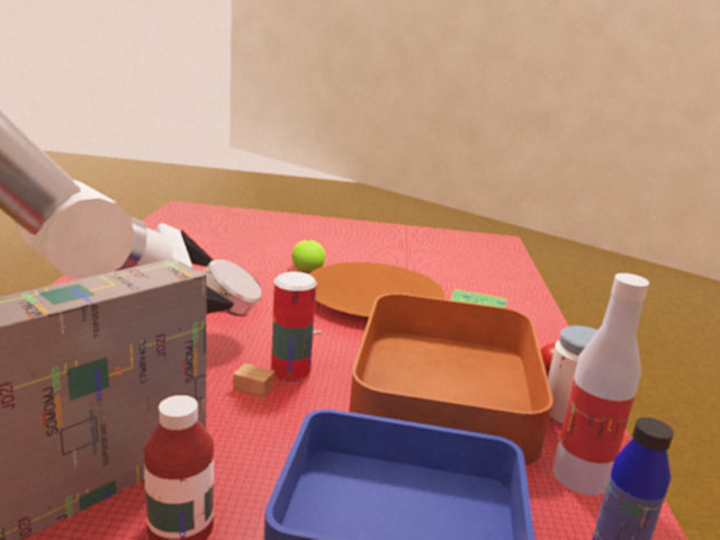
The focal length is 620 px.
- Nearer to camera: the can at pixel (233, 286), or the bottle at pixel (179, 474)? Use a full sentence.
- Between the can at pixel (233, 286) and the bottle at pixel (179, 474), the one closer to the camera is the bottle.
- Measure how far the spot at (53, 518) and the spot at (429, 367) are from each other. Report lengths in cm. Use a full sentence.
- distance from the spot at (53, 518) to the spot at (429, 367) is roughly 48.9 cm
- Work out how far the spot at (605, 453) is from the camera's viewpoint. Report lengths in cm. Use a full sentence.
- The distance from the camera to the spot at (605, 453) is 62.9 cm.
